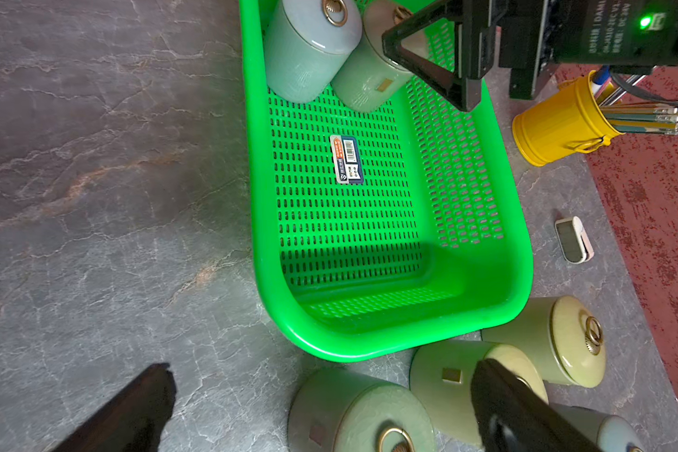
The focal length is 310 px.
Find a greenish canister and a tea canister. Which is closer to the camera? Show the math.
Greenish canister: at (361, 434), depth ≈ 18.9 cm
Tea canister: at (312, 37), depth ≈ 26.4 cm
Comparison: 18.9 < 26.4
Closer: greenish canister
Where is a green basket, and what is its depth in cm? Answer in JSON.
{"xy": [396, 264], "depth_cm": 34.2}
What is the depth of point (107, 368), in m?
0.215
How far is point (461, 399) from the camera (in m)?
0.256
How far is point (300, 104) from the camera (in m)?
0.347
